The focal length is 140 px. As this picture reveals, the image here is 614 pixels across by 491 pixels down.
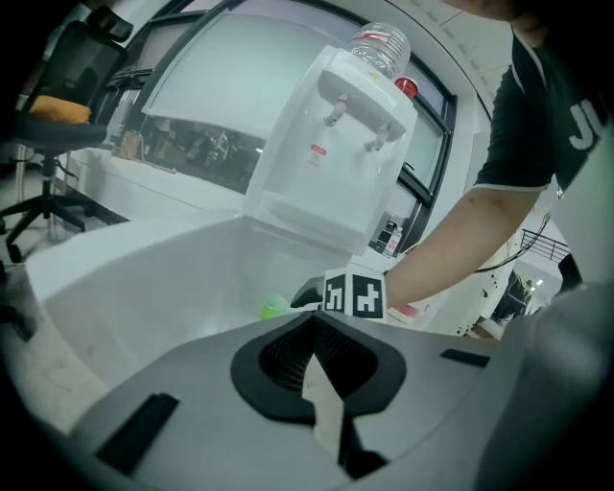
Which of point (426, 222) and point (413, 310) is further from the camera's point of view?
point (426, 222)

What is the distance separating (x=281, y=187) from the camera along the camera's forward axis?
0.889 ft

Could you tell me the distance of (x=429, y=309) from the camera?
0.684 metres

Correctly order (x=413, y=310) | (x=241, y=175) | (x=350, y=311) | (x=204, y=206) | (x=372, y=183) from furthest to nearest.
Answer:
(x=241, y=175) > (x=413, y=310) > (x=204, y=206) > (x=372, y=183) > (x=350, y=311)

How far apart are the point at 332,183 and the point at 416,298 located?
27.1 centimetres

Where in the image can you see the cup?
[274, 308]

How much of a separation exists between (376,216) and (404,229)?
122.2 centimetres

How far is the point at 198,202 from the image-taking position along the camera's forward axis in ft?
1.630

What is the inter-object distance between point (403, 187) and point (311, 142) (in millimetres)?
1219

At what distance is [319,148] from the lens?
0.269 m

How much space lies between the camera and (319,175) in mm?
286

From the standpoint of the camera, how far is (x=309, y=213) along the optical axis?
25.9cm

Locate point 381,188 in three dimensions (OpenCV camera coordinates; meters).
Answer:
(0.175, -0.132, 0.317)

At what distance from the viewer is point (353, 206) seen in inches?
12.58

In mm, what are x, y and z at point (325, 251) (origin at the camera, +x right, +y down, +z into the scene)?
(41, 21, 347)

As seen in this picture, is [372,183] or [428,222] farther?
[428,222]

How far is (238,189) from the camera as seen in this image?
32.16 inches

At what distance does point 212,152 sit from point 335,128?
87.5 cm
